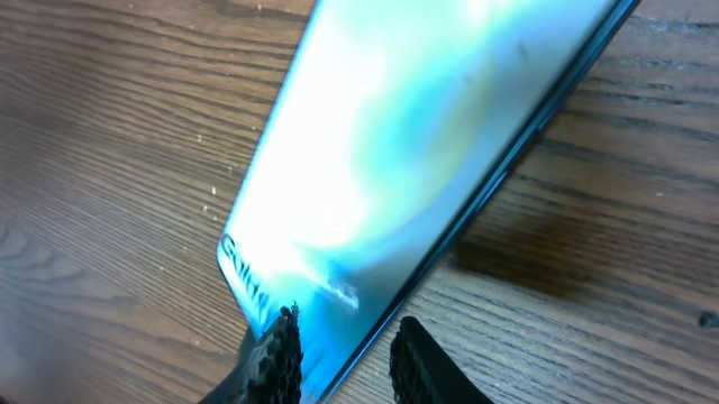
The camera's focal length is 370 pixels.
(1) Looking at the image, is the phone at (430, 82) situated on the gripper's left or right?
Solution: right
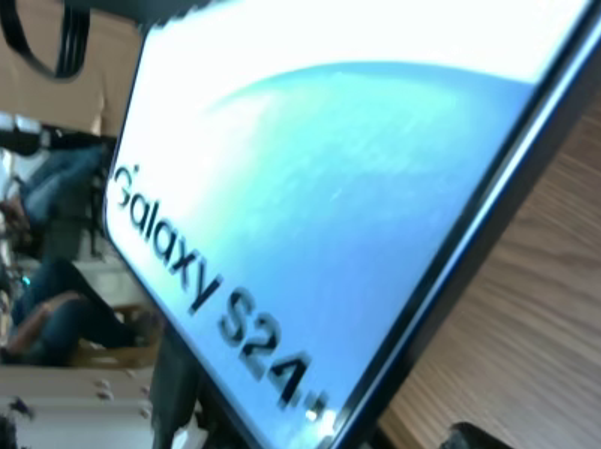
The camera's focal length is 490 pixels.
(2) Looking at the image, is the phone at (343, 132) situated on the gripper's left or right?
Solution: right
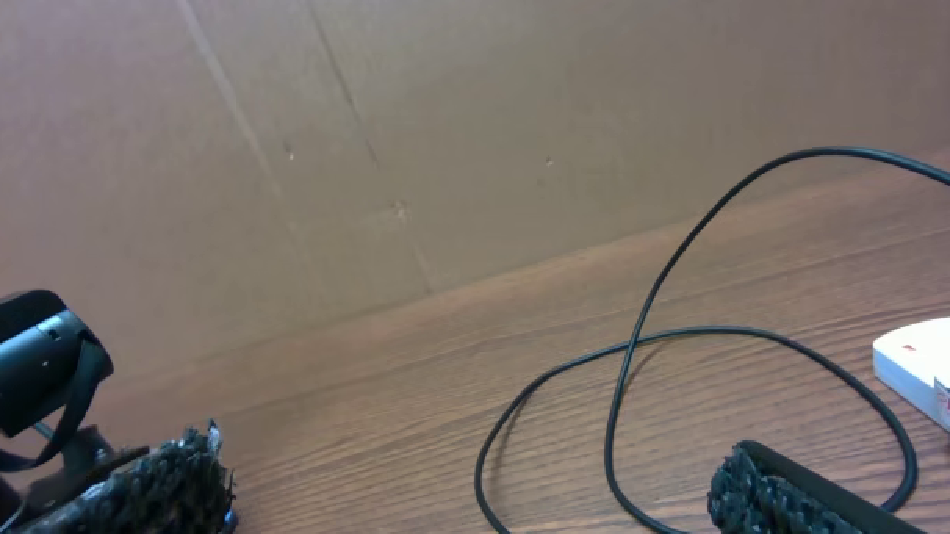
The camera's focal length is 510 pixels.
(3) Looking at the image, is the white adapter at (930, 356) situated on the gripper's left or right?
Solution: right
